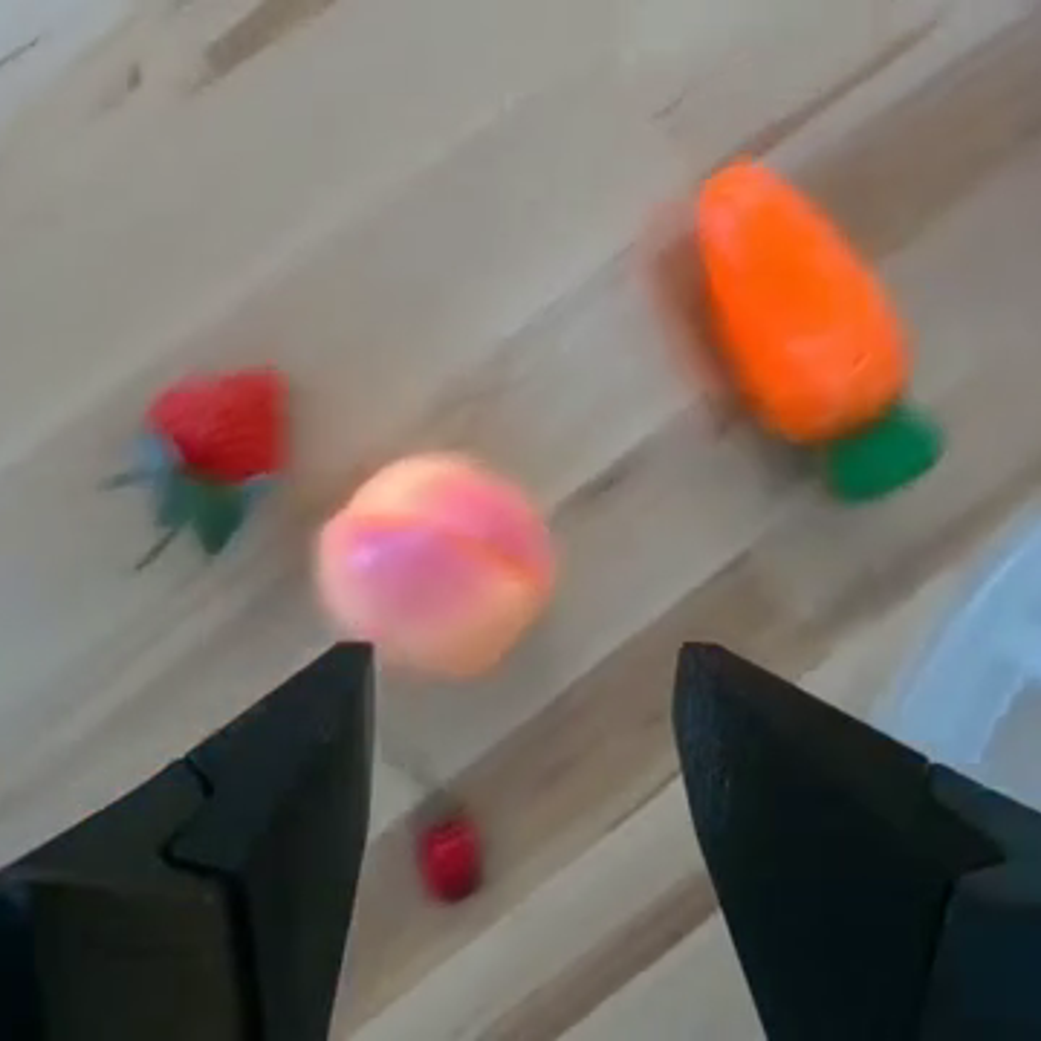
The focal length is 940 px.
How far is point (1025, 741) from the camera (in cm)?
28.6
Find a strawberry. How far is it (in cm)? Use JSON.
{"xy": [215, 432], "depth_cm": 20.2}
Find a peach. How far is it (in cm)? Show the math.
Pixel: (438, 565)
Opposite edges: (359, 487), (514, 643)
Size in the image = √((514 - 359)² + (643 - 487)²) = 220 px
Physical size ≈ 5.0 cm
Distance from the camera = focal length · physical size / size in the image = 940 · 5.0 / 220 = 21.4 cm
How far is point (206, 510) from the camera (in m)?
0.201
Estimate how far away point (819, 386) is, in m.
0.225
